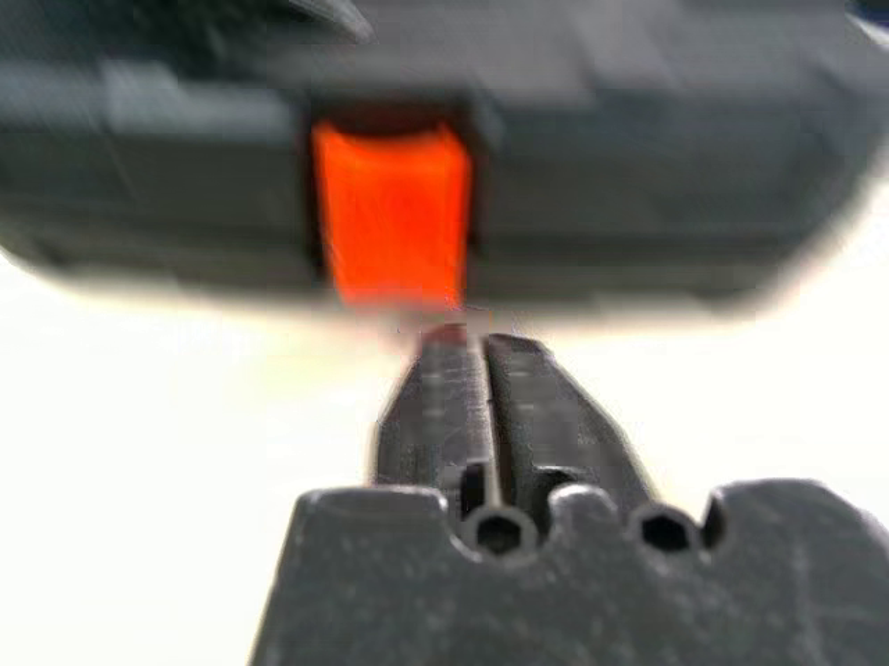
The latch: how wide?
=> 3.0 cm
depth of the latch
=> 10.7 cm
